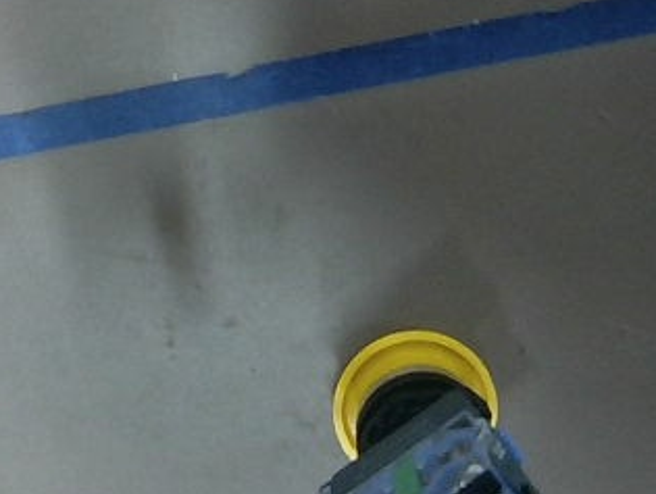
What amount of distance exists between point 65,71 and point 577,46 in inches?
4.54

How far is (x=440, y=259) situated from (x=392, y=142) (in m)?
0.030

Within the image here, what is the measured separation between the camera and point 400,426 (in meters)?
0.198

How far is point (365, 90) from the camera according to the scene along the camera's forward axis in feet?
0.712

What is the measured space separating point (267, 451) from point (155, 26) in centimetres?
10.4

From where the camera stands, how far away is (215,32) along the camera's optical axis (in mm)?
213

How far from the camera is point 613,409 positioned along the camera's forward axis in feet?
0.779

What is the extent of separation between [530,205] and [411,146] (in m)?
0.031

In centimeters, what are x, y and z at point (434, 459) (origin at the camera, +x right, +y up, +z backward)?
(1.8, -3.6, -17.0)

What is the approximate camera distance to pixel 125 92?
21.5cm

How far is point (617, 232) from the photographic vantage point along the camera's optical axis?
22.7cm

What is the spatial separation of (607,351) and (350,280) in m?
0.064

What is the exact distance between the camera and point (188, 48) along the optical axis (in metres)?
0.213

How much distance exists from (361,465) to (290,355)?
4.8 centimetres

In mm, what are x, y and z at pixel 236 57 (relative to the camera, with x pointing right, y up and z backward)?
(-21, 43, -214)

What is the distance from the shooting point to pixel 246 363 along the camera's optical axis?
23.2 cm

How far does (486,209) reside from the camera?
0.225 m

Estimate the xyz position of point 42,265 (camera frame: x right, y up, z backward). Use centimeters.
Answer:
(-6.6, -0.4, -22.4)
